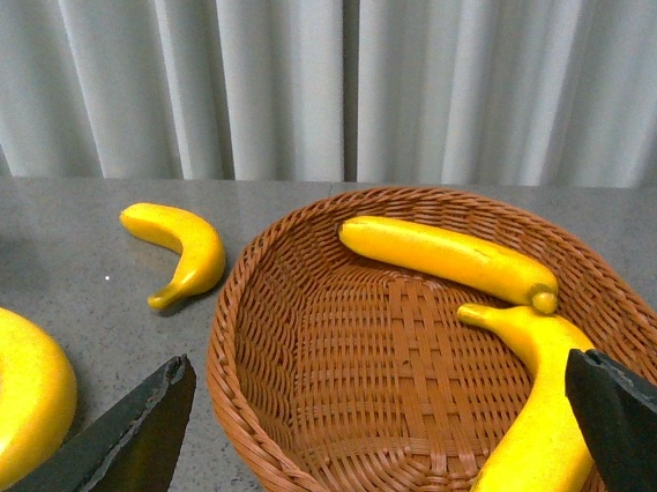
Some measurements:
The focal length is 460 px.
Dragging the mouse pointer from the larger banana at [468, 260] to the small banana at [29, 422] in this image, which way would it move, right or left? -> left
Turning the camera which way, left or right, would fail to move the larger banana at [468, 260] toward the centre of the frame? -> left
If this photo were flipped top-to-bottom, on which side would the small banana at [29, 422] appear, left or right? -> left
If your eyes travel down the frame, which of the small banana at [29, 422] or the larger banana at [468, 260] is the final one they meet? -> the small banana
If a fog effect that thickens with distance were added to this image, which of the larger banana at [468, 260] or the small banana at [29, 422] would stay more clearly visible? -> the small banana
